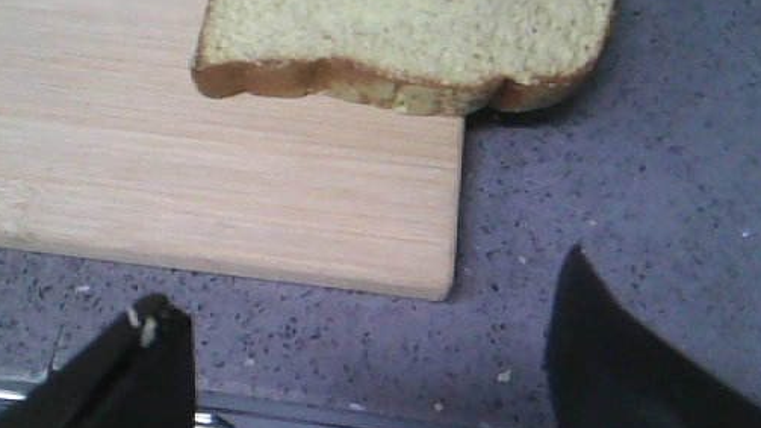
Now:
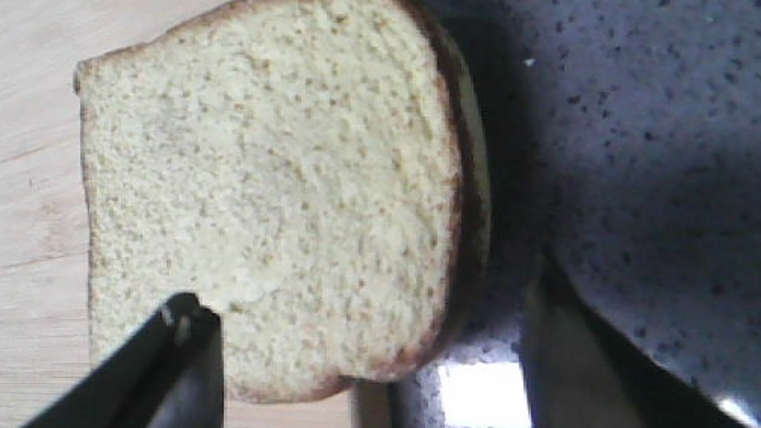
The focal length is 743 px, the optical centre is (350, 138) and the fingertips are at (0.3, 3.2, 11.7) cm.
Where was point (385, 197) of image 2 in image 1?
out of view
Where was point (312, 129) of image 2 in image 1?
out of view
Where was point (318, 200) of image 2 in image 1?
out of view
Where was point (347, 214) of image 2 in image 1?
out of view
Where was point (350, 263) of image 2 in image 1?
[526, 18]
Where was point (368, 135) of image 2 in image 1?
out of view
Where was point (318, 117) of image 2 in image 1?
out of view
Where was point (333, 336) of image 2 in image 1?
[503, 56]
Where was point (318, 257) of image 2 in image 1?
[499, 8]
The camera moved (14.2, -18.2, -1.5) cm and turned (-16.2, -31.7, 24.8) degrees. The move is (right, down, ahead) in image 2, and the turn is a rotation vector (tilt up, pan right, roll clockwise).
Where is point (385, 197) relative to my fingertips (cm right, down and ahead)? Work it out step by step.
Match in image 1: out of view, so can't triangulate
Depth by eye: about 18.1 cm
Right of the camera = (x - centre x) * depth / focal length = (385 - 350) * 18.1 / 743 = 0.9 cm
Down from the camera = (y - centre y) * depth / focal length = (197 - 138) * 18.1 / 743 = 1.4 cm
Offset = (right, down, depth) - fingertips = (0.9, 1.4, 18.1) - (0.3, 3.2, 11.7) = (0.6, -1.8, 6.4) cm
Would the fingertips close on that exact spot? no
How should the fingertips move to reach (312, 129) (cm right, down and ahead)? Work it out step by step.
Match in image 1: out of view, so can't triangulate
Depth by eye: about 19.6 cm
Right of the camera = (x - centre x) * depth / focal length = (312 - 350) * 19.6 / 743 = -1.0 cm
Down from the camera = (y - centre y) * depth / focal length = (129 - 138) * 19.6 / 743 = -0.2 cm
Offset = (right, down, depth) - fingertips = (-1.0, -0.2, 19.6) - (0.3, 3.2, 11.7) = (-1.3, -3.4, 7.9) cm
Would the fingertips close on that exact spot? no
